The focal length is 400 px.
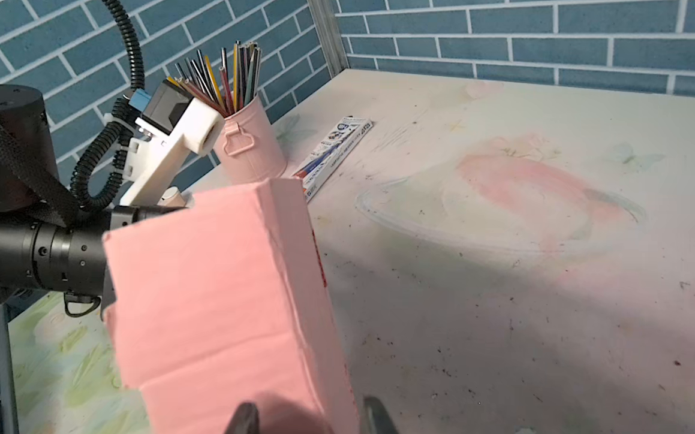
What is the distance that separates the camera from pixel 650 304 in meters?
0.327

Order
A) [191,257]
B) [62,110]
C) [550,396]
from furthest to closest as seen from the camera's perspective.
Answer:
[62,110] → [550,396] → [191,257]

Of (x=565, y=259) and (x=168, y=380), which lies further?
(x=565, y=259)

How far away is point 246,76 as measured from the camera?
536 mm

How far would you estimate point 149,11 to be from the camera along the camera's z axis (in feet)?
1.967

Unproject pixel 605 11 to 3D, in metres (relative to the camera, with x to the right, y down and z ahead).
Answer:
(0.302, -0.231, 0.505)

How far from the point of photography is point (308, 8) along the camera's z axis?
0.806 m

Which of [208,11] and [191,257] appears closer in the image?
[191,257]

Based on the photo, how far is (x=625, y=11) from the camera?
19.40 inches

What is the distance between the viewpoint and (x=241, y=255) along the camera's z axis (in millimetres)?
90

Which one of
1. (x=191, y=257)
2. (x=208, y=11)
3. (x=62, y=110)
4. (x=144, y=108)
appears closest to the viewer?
(x=191, y=257)

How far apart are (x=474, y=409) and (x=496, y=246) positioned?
0.487 ft

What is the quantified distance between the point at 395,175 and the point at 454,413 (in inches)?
11.06

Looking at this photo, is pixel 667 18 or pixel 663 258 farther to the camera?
pixel 667 18

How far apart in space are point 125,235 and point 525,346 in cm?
31.3

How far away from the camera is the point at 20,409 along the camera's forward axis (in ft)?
1.369

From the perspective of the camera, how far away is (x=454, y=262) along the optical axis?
40.1 centimetres

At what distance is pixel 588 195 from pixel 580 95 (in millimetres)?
179

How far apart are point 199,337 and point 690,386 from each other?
319 mm

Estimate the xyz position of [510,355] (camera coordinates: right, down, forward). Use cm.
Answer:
(11.8, 9.5, 32.6)

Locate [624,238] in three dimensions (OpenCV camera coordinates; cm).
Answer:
(22.9, 1.5, 37.2)

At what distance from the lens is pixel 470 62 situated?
67.6 centimetres

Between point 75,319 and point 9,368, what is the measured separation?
0.084 meters
